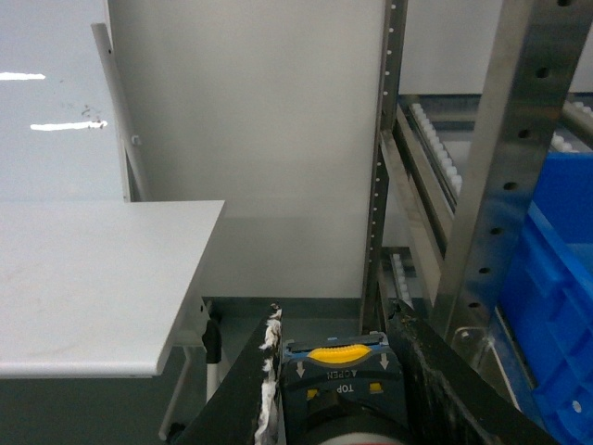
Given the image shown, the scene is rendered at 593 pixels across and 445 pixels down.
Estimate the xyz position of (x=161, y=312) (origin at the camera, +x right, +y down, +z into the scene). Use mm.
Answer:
(-228, 130, 597)

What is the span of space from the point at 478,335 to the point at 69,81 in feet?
3.260

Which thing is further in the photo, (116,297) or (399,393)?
(116,297)

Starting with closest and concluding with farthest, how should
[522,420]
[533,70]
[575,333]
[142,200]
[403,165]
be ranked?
[522,420] → [533,70] → [575,333] → [403,165] → [142,200]

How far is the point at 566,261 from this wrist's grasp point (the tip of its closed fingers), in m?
0.352

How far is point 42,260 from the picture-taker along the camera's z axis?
0.735 m

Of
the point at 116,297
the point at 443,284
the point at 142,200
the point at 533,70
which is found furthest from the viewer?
the point at 142,200

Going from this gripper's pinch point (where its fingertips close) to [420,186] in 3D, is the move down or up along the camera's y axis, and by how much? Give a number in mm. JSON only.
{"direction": "up", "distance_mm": 113}

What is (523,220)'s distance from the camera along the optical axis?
1.248 ft

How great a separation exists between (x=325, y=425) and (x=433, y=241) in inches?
24.18

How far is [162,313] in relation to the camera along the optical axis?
1.950ft

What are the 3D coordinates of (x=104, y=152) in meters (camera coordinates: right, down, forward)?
(-0.491, -0.193, 0.917)

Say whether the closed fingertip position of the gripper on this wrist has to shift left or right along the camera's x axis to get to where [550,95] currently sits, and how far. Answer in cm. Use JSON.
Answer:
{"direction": "right", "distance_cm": 19.6}

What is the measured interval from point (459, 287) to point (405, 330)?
37.9 cm

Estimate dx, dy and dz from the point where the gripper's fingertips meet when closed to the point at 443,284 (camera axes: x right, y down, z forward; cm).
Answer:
(16.5, 4.4, 37.2)

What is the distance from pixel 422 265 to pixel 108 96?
80.2cm

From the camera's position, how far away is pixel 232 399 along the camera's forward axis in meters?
0.066

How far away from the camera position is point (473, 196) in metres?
0.382

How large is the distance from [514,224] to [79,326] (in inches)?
24.20

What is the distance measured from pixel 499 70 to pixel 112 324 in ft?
1.973

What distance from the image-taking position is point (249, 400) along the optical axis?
0.066m

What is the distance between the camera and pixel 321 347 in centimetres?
8.9

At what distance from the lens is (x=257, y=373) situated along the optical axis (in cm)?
7.1

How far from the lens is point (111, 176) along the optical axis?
0.933 metres

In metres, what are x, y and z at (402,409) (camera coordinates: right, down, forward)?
(0.021, 0.038, 0.081)

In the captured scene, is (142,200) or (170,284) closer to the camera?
(170,284)

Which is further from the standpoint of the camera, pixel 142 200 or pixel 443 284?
pixel 142 200
